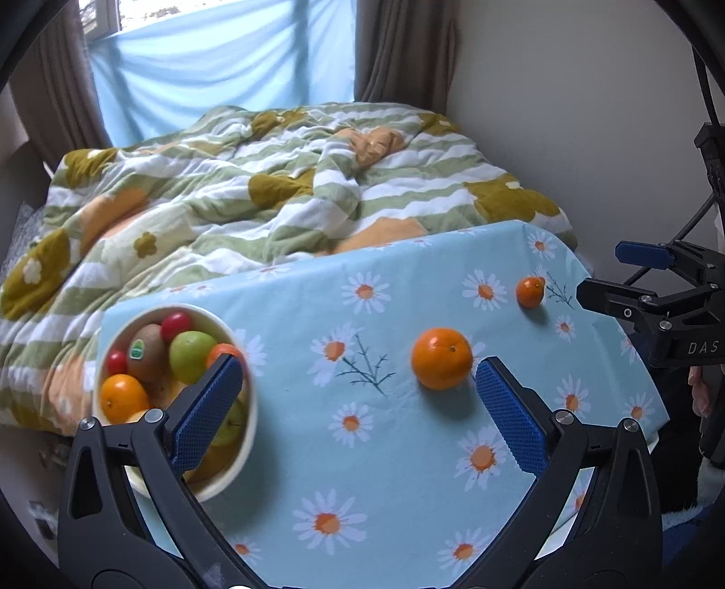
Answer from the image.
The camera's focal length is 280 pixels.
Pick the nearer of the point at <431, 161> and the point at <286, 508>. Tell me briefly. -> Pretty sure it's the point at <286, 508>.
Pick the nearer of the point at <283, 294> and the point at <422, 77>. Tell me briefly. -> Pretty sure it's the point at <283, 294>.
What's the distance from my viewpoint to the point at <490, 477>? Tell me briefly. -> Close to 19.1 cm.
